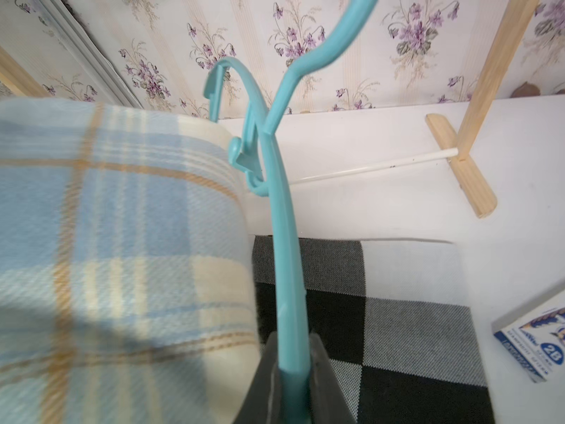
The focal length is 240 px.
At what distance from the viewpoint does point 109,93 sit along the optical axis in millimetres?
680

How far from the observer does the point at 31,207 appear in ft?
0.387

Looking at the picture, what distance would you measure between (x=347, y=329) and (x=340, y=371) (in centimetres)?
4.4

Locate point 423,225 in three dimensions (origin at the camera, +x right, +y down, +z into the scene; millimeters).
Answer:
(214, 19, 351)

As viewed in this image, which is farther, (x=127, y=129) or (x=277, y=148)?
(x=127, y=129)

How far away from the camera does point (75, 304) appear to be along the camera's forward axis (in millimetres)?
105

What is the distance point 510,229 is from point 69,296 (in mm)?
458

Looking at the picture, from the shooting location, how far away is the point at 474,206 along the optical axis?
0.344 metres

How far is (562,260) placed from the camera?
28.2 cm

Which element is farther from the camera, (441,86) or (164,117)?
(441,86)

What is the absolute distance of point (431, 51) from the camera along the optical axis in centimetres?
45.3

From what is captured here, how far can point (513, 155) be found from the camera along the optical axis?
0.376 m

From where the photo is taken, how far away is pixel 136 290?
11.3cm

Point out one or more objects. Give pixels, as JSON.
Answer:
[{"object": "teal plastic hanger", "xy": [285, 256]}]

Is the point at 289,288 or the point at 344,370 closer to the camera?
the point at 289,288

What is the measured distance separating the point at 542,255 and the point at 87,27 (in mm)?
991

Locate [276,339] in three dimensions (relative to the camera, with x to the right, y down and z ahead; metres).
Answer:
(-0.002, 0.044, 0.089)

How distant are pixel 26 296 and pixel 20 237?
0.086 ft
